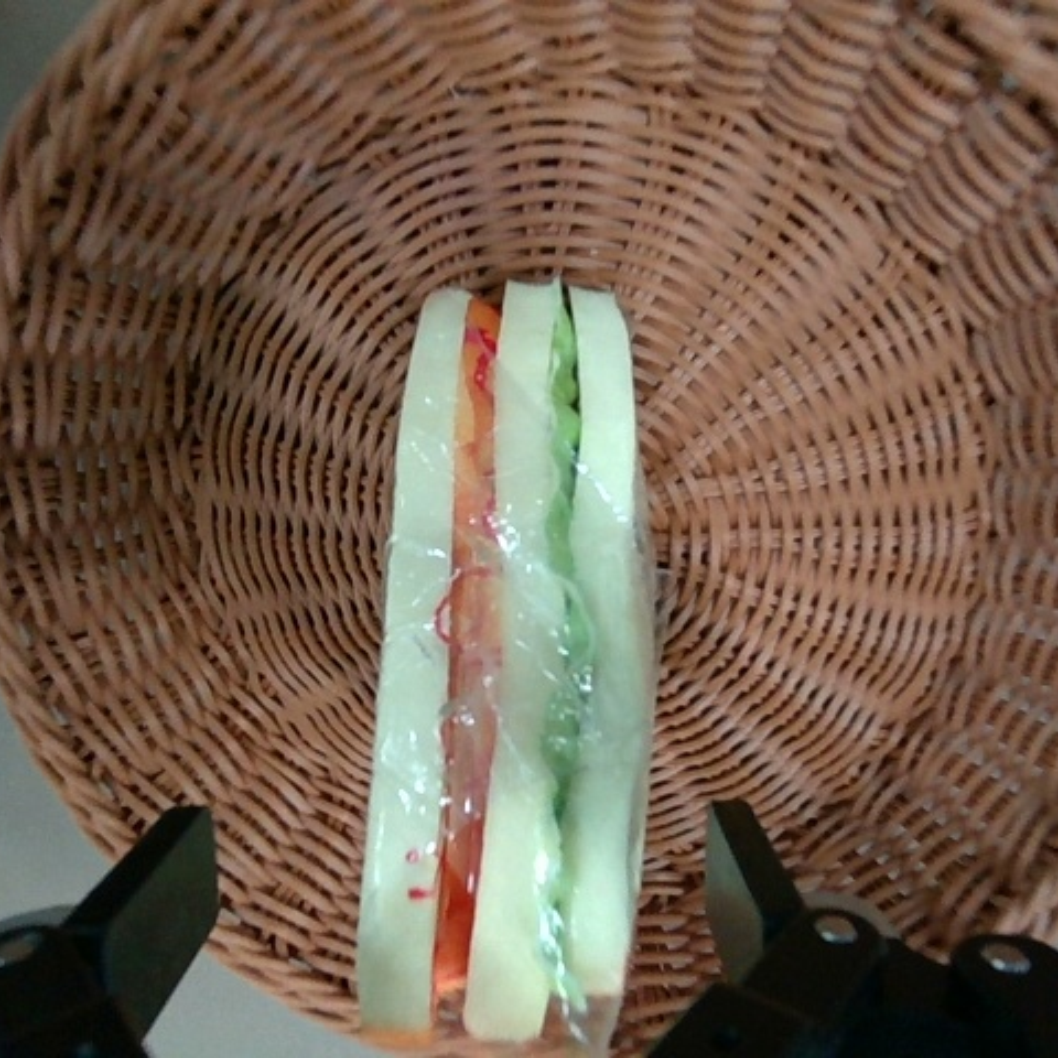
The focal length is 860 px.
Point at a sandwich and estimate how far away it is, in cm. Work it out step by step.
Pixel: (514, 695)
Opposite edges: (381, 653), (656, 674)
Size in the image = sqrt((656 - 381)^2 + (674 - 653)^2) = 276 px
Real size ≈ 5.2 cm
Distance = focal length * real size / size in the image = 860 * 5.2 / 276 = 16.2 cm
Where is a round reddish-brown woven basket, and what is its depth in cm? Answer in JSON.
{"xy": [911, 243], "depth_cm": 20.0}
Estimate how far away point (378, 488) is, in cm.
23.4
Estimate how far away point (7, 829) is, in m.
0.302
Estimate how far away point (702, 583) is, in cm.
22.9
